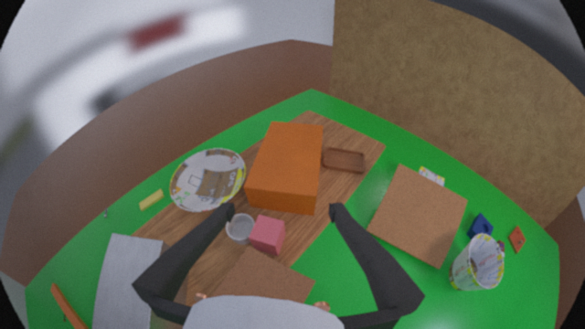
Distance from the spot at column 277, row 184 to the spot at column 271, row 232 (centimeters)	8.0 cm
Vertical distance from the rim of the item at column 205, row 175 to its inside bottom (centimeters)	3.9 cm
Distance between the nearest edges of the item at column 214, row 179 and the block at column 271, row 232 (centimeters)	6.4 cm
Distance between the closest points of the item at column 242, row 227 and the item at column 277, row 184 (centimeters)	2.8 cm
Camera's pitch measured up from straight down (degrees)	44°
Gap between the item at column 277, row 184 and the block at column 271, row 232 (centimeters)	3.8 cm
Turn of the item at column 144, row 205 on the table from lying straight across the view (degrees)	43°
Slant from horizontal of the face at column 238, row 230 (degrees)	1°
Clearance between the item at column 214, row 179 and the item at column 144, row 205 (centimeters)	5.3 cm
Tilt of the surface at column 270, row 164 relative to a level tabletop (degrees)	0°
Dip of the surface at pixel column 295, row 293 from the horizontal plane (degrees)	0°
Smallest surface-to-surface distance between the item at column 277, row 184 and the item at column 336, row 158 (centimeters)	0.7 cm
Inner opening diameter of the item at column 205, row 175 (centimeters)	15.8 cm
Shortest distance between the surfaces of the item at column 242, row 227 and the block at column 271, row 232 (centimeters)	0.6 cm
